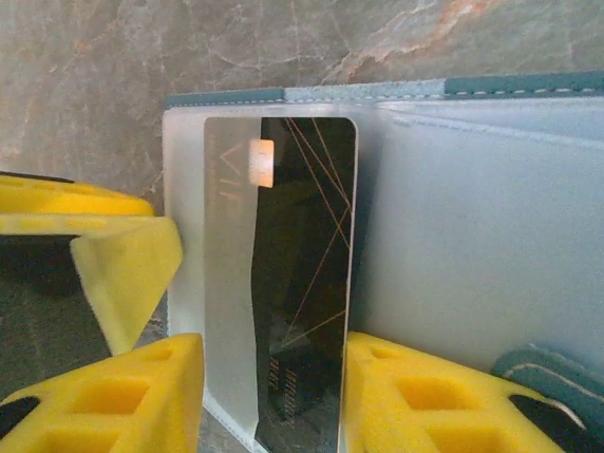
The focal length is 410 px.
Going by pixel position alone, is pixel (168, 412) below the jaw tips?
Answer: Yes.
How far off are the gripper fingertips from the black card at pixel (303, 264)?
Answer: My estimate: 0.02 meters.
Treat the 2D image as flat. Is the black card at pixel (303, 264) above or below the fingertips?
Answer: The black card at pixel (303, 264) appears above the fingertips in the 2D image.
